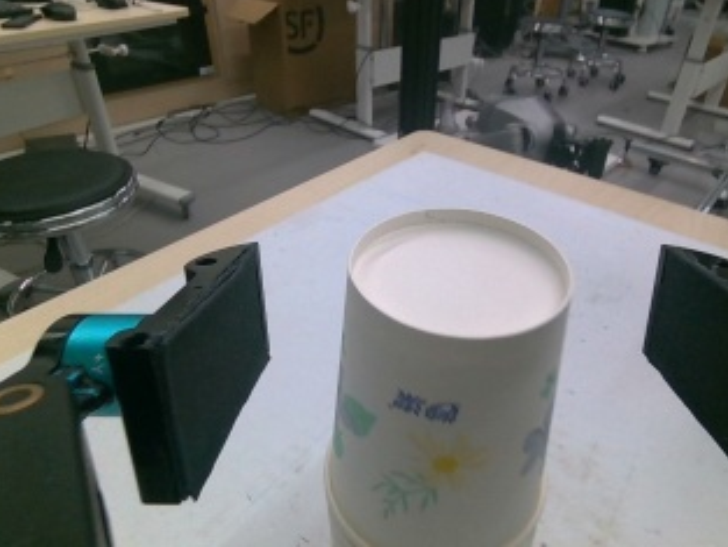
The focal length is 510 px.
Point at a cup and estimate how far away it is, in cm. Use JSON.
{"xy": [457, 278], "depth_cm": 12.0}
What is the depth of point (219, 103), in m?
2.658
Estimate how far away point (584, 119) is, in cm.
274.4
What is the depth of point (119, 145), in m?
2.175
